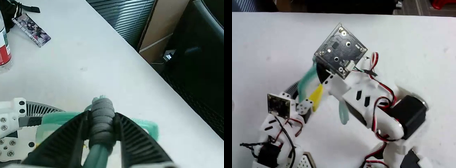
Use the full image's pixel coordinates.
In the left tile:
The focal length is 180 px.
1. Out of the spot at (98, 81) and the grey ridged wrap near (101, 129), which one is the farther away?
The spot at (98, 81)
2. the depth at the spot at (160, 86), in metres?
0.544 metres
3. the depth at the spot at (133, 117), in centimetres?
46.3 centimetres
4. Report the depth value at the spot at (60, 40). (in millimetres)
530 millimetres
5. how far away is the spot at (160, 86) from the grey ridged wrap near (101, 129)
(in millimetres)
448 millimetres
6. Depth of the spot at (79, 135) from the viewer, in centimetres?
10.6 centimetres
